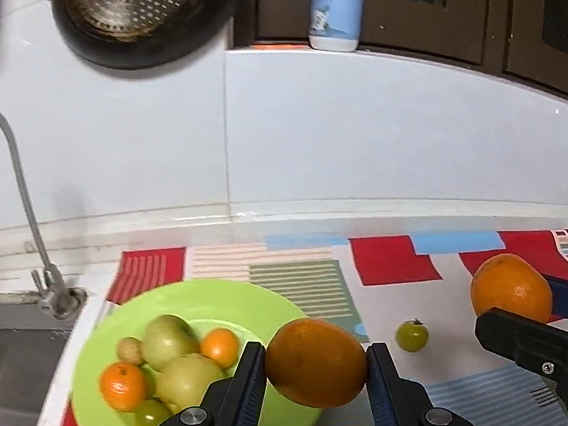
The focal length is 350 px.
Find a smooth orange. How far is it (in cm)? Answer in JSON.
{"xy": [317, 363], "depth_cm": 10.9}
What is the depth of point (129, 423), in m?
0.216
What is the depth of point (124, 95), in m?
0.318
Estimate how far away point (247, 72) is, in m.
0.338
